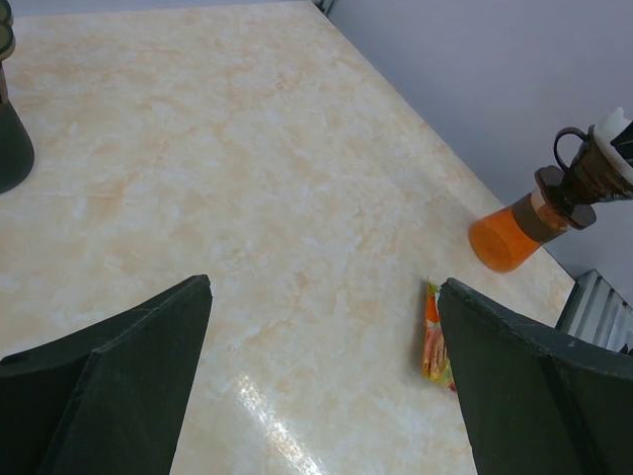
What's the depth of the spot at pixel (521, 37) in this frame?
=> 61.8 centimetres.
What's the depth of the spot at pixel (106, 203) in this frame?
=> 37.3 centimetres.
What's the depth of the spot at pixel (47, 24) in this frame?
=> 45.0 centimetres.
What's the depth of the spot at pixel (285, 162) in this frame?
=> 50.4 centimetres.
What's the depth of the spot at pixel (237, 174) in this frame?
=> 45.9 centimetres.
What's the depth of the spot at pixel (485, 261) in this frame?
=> 57.2 centimetres.
